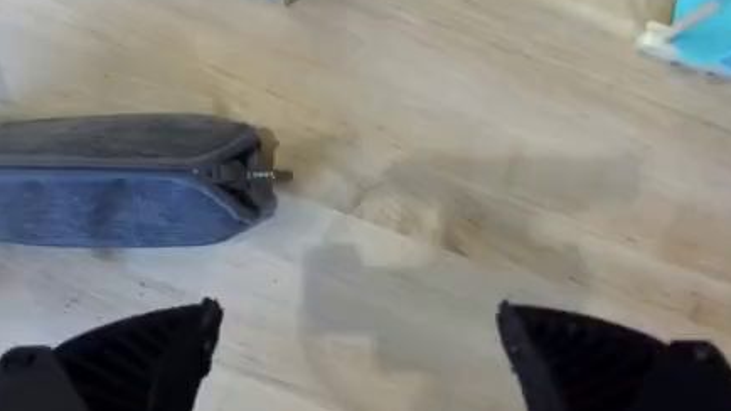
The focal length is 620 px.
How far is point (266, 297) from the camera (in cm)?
45.0
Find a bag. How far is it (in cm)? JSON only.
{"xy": [61, 177], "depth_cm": 34.9}
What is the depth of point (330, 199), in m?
0.443
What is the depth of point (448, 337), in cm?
45.1
